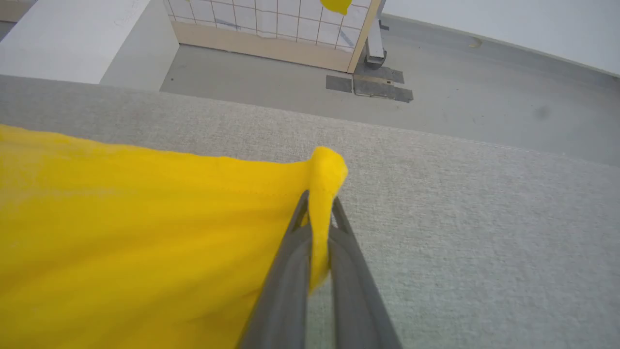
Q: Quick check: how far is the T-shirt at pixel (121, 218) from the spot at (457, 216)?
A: approximately 18.6 centimeters
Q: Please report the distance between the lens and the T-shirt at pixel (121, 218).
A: approximately 11.2 centimeters
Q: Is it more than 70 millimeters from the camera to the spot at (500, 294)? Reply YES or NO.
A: YES
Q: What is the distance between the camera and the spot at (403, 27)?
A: approximately 74.4 centimeters
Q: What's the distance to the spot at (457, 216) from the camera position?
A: approximately 14.7 centimeters
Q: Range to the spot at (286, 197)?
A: approximately 12.8 centimeters
